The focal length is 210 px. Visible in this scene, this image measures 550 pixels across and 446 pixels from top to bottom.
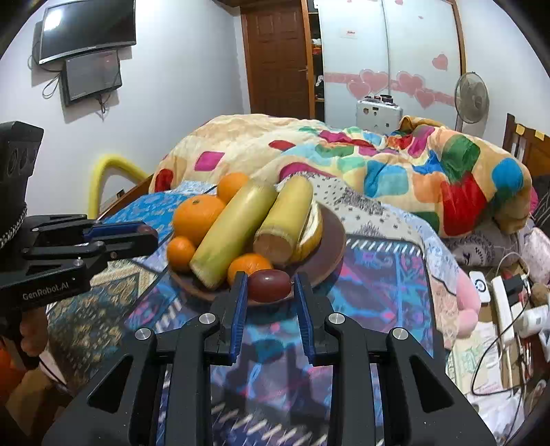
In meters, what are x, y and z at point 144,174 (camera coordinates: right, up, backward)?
(-0.890, 0.383, -1.315)

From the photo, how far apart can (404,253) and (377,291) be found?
0.067m

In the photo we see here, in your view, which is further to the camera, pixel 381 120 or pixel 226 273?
pixel 381 120

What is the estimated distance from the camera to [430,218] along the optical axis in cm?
37.5

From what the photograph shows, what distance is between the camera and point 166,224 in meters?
0.298

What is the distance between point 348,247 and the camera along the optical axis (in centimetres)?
22.5

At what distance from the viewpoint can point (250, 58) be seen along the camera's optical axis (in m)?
2.067

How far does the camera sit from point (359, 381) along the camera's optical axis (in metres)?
0.045

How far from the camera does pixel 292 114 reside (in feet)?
7.782

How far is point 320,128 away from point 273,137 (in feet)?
1.065

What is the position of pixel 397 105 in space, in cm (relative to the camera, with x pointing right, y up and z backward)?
(99.5, 94.5, -122.2)

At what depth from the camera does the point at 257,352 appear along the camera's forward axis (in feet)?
0.459

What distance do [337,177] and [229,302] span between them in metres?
0.447

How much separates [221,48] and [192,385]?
2757mm

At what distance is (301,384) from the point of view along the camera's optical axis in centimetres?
11.6

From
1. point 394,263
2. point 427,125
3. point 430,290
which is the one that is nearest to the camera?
point 430,290

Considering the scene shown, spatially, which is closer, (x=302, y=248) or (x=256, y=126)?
(x=302, y=248)
